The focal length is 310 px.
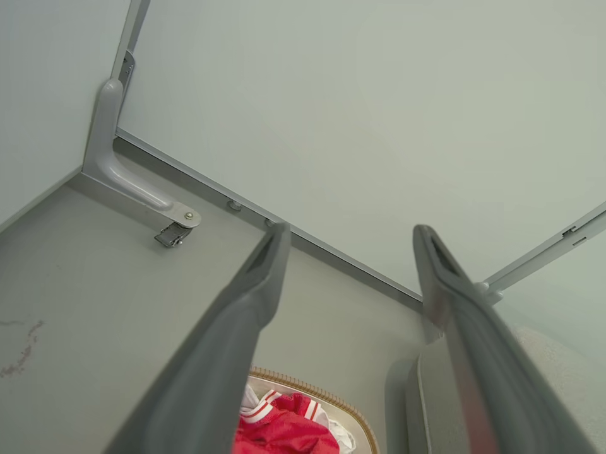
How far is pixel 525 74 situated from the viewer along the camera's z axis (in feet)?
1.528

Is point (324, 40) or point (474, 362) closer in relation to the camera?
point (474, 362)

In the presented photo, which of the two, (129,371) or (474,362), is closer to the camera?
(474,362)

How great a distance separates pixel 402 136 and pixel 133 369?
59.9cm

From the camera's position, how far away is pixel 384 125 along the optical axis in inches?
22.29

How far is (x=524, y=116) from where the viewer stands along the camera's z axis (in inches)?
20.18

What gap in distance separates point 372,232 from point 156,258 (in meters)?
0.465

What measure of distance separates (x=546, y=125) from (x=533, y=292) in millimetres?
530

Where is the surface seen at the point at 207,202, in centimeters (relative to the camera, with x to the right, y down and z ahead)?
(-22.7, -6.2, 77.2)

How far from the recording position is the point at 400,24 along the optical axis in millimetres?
455

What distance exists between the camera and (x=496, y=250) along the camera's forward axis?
28.62 inches

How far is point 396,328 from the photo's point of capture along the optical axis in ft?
2.781

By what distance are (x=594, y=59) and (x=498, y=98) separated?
0.162 meters

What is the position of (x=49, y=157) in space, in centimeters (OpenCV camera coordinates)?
(-34.5, -9.6, 44.6)

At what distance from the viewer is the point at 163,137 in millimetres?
650

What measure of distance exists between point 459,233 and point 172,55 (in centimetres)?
70.7

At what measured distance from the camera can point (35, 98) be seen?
35.3cm

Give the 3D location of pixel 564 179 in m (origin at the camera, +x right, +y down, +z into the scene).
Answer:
(0.563, -0.103, 0.581)

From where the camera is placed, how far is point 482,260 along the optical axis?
0.755 metres

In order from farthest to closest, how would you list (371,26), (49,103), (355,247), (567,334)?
(567,334) > (355,247) > (371,26) > (49,103)

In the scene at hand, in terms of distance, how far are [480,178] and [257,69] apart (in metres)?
0.493

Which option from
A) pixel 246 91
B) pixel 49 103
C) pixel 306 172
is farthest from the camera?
pixel 306 172

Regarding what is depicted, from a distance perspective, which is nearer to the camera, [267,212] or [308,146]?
[308,146]
